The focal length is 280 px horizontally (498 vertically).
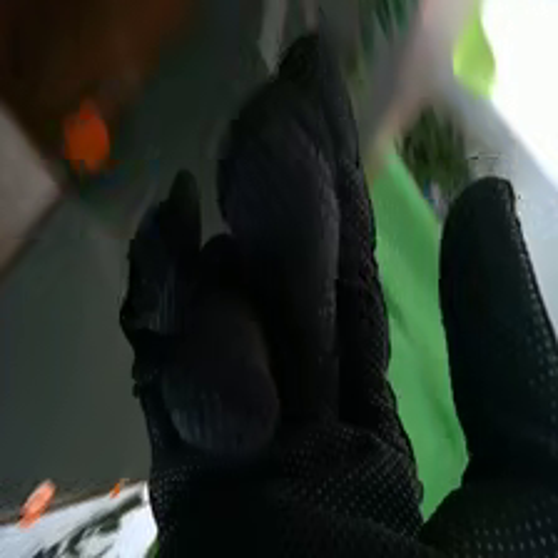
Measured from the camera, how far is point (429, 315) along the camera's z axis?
1.345 meters

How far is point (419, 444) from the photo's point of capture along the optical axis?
1.208 metres

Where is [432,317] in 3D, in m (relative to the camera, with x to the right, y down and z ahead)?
(0.721, 0.109, 1.343)

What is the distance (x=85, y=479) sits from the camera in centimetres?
18.8

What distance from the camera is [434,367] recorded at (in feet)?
4.294

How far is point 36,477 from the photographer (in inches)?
5.92

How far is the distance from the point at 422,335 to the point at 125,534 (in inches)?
52.71

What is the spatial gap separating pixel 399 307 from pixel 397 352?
4.91 inches

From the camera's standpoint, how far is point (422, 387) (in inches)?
50.68

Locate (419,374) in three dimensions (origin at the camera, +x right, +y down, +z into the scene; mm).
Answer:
(640, 256, 1300)

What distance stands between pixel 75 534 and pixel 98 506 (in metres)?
0.017

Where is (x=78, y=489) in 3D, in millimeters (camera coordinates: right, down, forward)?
(-135, 79, 184)

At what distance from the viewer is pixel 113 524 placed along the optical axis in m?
0.247

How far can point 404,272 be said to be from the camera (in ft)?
4.512

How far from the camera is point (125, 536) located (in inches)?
11.04
